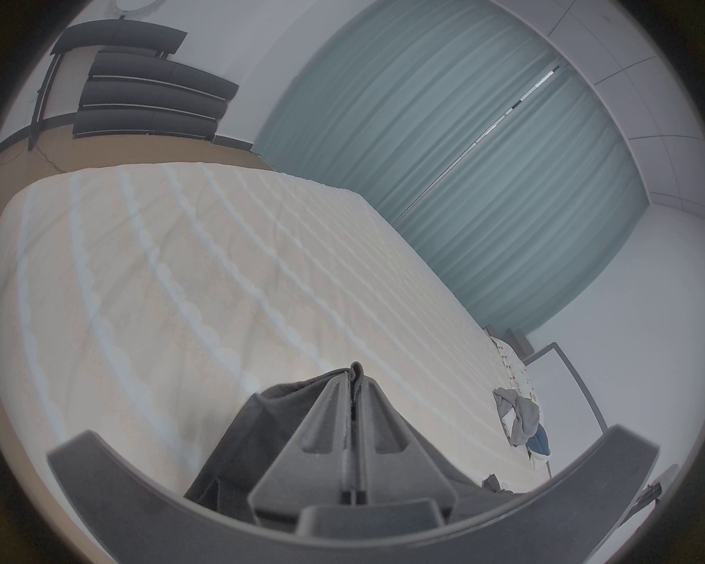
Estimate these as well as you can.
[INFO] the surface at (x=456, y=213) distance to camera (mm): 1314
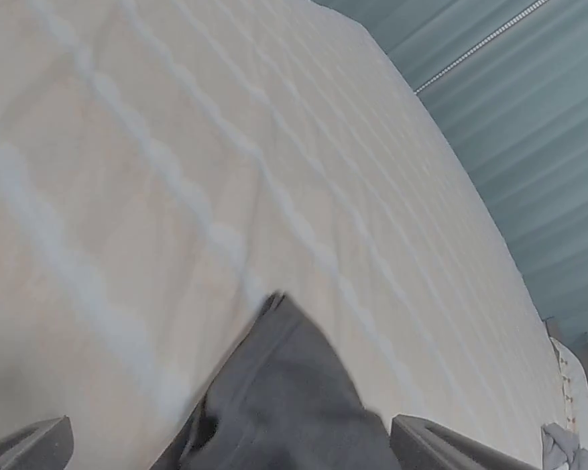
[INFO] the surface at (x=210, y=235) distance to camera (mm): 181
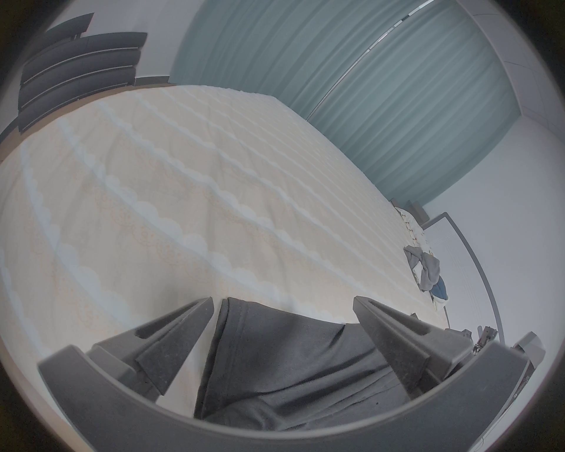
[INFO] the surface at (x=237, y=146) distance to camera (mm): 265
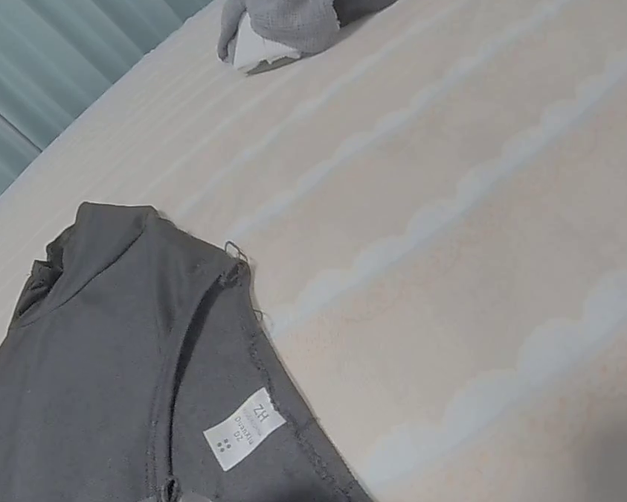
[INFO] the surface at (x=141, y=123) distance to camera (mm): 531
